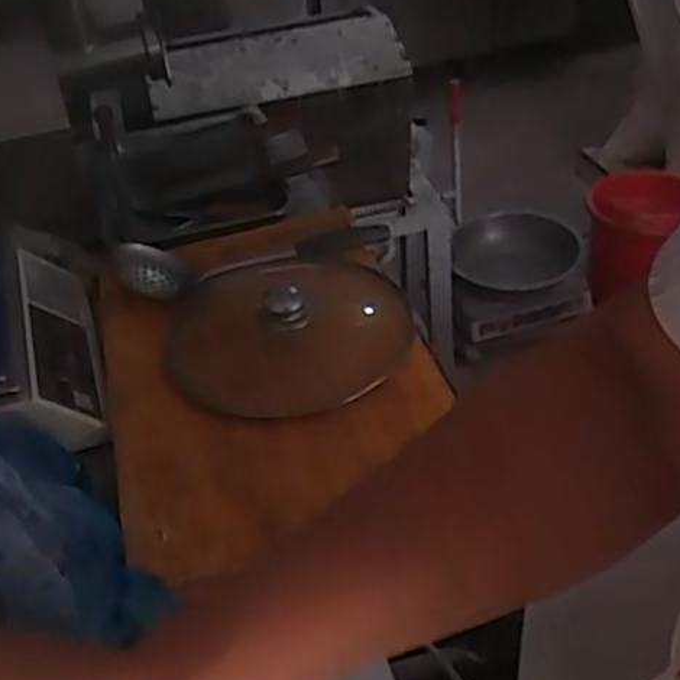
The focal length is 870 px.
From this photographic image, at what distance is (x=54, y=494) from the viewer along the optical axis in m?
0.784

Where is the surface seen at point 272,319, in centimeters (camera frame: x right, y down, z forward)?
(-7.9, -2.4, 100.7)

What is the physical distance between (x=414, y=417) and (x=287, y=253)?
345 mm

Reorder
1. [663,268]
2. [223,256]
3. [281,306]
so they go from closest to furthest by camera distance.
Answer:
1. [663,268]
2. [281,306]
3. [223,256]

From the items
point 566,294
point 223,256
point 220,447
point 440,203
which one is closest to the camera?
point 220,447

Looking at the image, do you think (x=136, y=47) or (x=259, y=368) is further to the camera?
(x=136, y=47)

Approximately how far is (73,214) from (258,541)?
0.840 meters

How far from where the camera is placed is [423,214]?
83.75 inches

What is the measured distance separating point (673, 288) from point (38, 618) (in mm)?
550

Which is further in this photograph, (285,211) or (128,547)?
(285,211)

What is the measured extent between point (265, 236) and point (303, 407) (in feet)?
1.027

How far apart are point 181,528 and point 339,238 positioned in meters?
0.540

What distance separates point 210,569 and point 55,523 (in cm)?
14.9

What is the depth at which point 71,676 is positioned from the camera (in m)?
0.294

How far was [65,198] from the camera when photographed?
142.8 cm

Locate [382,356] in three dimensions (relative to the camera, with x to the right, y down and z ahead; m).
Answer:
(0.058, 0.023, 1.208)

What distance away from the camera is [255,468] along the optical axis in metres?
0.889

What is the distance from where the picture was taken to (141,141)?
60.67 inches

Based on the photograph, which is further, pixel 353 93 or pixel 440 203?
pixel 440 203

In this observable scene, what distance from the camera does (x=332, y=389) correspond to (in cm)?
110.9

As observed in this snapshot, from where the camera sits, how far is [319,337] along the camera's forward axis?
115.0 cm

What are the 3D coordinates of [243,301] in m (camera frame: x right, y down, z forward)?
(-0.128, -0.051, 1.140)

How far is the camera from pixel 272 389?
3.508 ft
